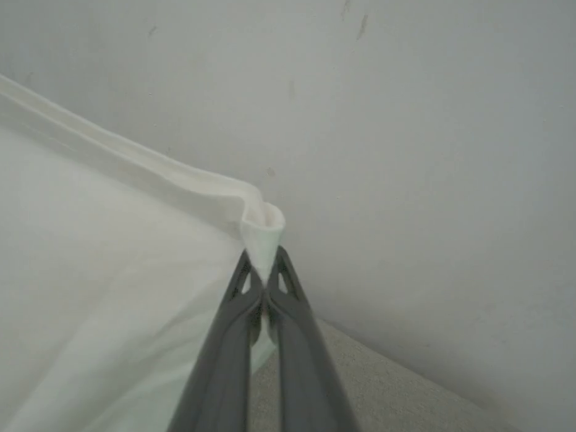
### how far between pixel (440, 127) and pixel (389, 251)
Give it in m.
0.137 m.

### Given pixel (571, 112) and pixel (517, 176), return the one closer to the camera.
Pixel (571, 112).

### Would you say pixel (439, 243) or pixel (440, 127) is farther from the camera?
Pixel (439, 243).

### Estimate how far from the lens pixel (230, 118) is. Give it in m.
0.277 m.

